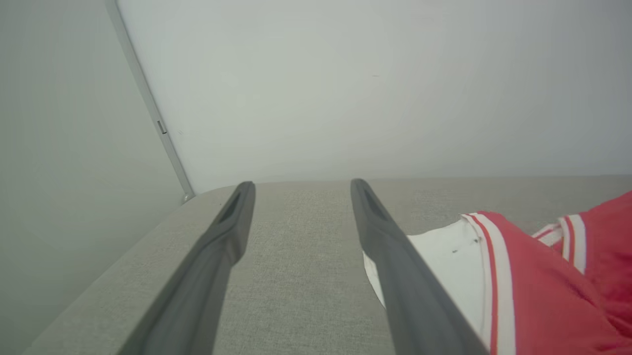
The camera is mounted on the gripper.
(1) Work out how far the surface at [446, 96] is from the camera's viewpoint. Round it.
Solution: 19 inches
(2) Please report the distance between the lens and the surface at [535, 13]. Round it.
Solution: 16 inches
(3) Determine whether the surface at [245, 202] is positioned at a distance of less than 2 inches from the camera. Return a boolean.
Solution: false
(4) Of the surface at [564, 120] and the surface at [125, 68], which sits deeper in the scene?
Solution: the surface at [125, 68]
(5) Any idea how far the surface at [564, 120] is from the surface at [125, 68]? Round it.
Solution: 38 inches
